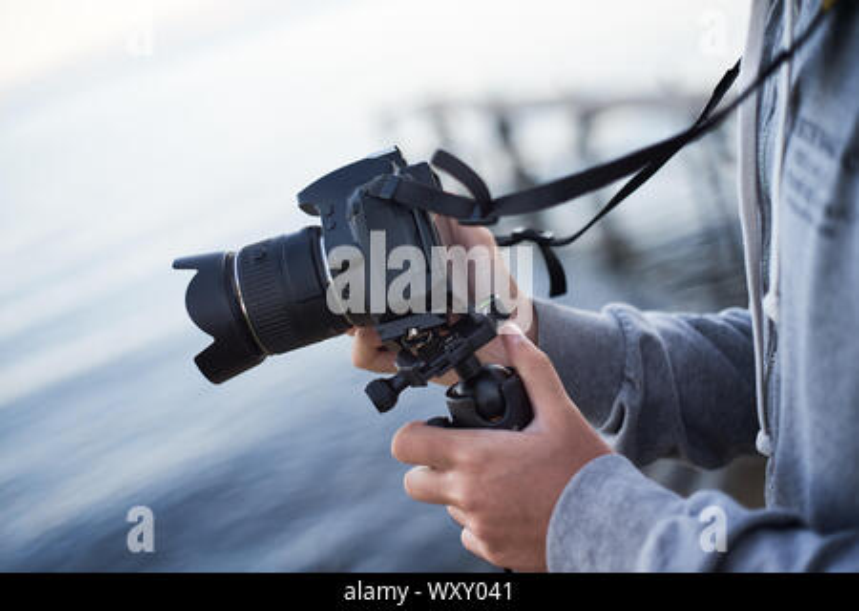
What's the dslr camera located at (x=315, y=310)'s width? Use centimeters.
14 cm
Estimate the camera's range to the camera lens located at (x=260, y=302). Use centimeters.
76 cm
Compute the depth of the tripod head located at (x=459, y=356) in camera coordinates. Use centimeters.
73 cm
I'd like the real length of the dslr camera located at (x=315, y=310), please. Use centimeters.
22 cm
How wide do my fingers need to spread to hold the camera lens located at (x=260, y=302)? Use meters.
0.07 m
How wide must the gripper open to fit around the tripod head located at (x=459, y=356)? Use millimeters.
78 mm
